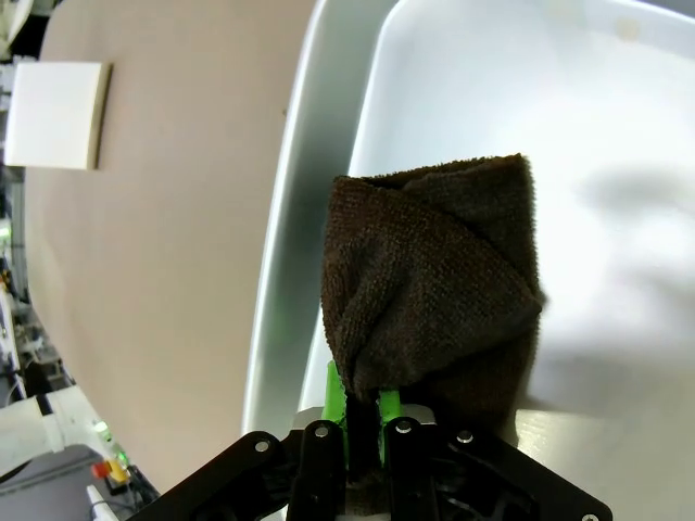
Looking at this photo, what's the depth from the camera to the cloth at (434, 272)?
116mm

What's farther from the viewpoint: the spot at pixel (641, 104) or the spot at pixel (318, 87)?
the spot at pixel (318, 87)

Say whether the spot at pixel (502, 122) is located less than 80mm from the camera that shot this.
no

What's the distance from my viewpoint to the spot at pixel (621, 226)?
106mm

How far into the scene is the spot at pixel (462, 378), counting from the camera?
130mm

